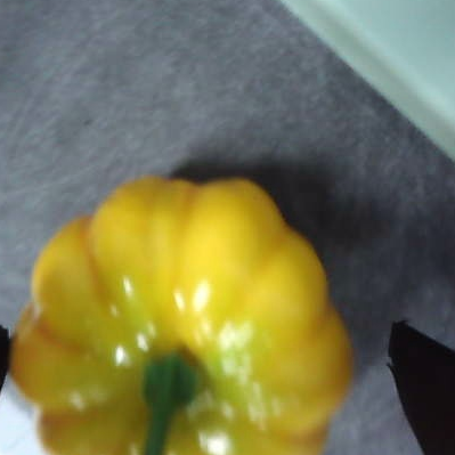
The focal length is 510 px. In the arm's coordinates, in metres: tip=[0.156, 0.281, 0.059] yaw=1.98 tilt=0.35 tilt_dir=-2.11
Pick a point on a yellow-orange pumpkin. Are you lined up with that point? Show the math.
Yellow-orange pumpkin: pixel (179, 328)
Going straight down, the gripper lands at: (202, 341)
Offset right in the picture ≈ -0.002 m
Offset up in the picture ≈ 0.007 m
Picture right, in the arm's axes = (cos(yaw), sin(yaw)) = (cos(1.98), sin(1.98)) = (-0.398, 0.917)
Picture up, in the arm's axes = (-sin(yaw), cos(yaw)) = (-0.917, -0.398)
Move = offset right × picture right + offset up × picture up = -0.002 × (-0.398, 0.917) + 0.007 × (-0.917, -0.398) = (-0.006, -0.005) m
Target = tip + move = (0.156, 0.281) + (-0.006, -0.005) = (0.150, 0.276) m
Distance to move = √((-0.006)² + (-0.005)²) = 0.008 m
Lined up (within 0.02 m)? 0.008 < 0.02, so yes
